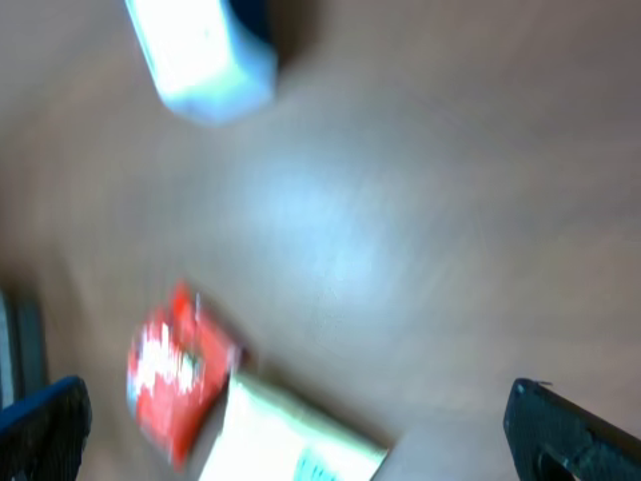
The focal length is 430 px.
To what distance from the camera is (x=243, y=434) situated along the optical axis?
0.326 m

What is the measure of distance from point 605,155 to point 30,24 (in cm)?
60.9

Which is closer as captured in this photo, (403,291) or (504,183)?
(504,183)

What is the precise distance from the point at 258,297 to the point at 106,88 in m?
0.325

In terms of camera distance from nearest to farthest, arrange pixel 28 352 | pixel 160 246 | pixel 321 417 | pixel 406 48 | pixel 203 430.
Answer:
pixel 406 48 → pixel 321 417 → pixel 203 430 → pixel 160 246 → pixel 28 352

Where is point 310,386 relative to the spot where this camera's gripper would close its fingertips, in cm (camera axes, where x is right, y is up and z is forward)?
(-0.3, -7.3, 22.6)

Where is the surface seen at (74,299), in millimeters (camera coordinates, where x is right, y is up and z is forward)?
(-327, -79, 555)

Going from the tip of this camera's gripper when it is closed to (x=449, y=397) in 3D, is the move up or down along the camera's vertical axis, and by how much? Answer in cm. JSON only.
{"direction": "down", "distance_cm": 5.8}

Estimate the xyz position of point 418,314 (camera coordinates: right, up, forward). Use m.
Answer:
(0.059, -0.045, 0.267)

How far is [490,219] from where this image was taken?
0.240 m

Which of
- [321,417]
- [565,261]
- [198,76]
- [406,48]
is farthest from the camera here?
[321,417]

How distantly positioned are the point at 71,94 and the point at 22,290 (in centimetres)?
32.3

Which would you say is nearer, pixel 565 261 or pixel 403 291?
pixel 565 261

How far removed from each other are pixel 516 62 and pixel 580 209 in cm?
8.2

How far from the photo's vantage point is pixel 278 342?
33.8 centimetres

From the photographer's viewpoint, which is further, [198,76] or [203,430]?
[203,430]

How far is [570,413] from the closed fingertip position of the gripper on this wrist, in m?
0.052

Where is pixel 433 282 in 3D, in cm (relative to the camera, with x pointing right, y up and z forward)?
(6.6, -2.5, 26.1)

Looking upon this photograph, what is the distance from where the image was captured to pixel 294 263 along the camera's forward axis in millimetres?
325

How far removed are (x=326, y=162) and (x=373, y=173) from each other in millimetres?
38

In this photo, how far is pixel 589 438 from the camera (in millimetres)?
71

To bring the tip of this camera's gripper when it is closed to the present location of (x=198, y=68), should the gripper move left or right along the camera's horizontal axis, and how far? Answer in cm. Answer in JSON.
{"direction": "left", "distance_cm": 7.7}

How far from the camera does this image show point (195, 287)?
15.64 inches

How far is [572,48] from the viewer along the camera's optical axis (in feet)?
0.703

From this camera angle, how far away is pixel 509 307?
236mm

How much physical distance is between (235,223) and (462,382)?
0.690 ft

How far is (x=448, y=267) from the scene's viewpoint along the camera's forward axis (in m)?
0.255
